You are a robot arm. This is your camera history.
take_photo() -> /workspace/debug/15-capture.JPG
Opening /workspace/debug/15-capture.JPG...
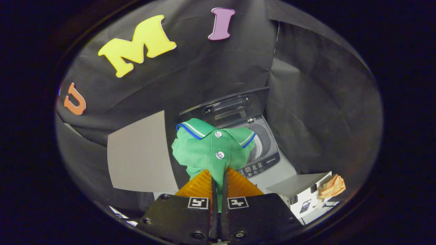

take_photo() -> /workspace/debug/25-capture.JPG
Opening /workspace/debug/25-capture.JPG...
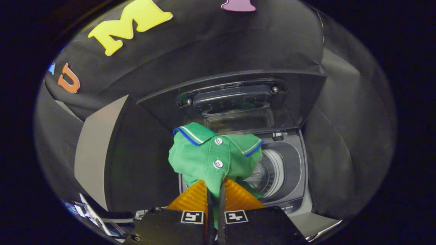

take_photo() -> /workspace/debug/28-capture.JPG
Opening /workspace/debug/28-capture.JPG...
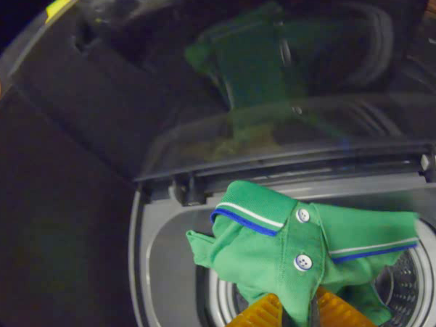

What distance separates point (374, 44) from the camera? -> It's roughly 84 mm from the lens.
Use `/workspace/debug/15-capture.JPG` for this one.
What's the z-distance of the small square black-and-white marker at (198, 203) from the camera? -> The small square black-and-white marker at (198, 203) sits about 58 mm away.
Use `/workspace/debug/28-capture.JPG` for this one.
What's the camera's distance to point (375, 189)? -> Roughly 148 mm.
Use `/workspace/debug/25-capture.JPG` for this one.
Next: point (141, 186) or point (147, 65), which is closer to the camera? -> The nearer one is point (141, 186).
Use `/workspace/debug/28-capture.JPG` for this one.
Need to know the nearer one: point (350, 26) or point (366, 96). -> Point (350, 26), it seems.
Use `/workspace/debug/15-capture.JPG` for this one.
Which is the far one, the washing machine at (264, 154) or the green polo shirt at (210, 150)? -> It's the washing machine.
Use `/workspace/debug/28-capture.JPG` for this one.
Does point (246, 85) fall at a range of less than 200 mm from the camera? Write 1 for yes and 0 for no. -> 1
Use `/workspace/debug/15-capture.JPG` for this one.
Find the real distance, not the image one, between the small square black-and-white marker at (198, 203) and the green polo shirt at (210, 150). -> Somewhere around 73 mm.
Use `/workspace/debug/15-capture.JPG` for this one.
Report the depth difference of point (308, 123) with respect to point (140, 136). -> By about 255 mm.
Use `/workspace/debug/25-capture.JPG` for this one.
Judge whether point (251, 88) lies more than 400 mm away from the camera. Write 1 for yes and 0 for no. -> 0
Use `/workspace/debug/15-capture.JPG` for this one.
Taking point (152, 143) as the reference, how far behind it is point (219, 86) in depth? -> It's 517 mm deeper.
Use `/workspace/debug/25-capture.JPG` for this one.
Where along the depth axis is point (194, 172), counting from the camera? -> Depth: 121 mm.
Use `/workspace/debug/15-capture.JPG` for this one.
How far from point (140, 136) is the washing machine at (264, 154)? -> Just about 552 mm.
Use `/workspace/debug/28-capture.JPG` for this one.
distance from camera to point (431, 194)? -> It's 131 mm away.
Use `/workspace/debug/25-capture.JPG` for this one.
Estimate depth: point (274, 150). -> About 345 mm from the camera.
